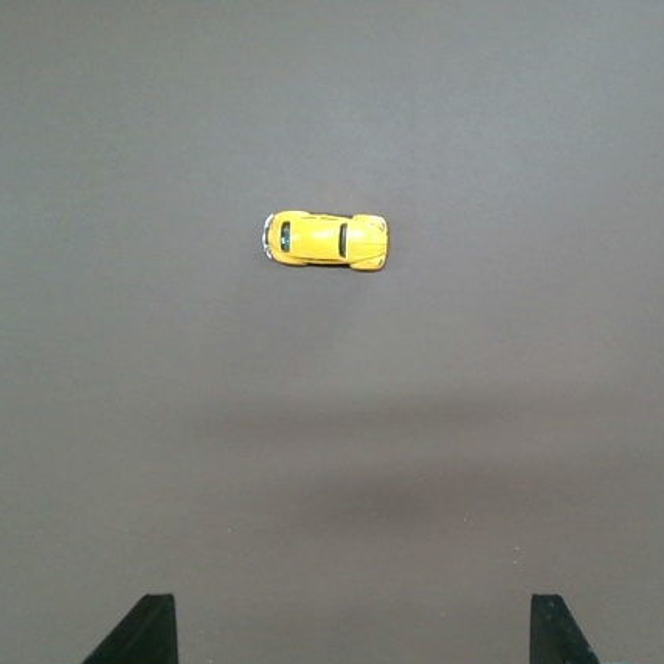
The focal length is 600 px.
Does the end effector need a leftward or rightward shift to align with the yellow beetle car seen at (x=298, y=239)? left
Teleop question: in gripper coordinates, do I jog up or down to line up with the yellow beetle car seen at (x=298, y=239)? up
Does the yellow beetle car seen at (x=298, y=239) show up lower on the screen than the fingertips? no
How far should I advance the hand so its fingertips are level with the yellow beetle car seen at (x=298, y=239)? roughly 0.372 meters
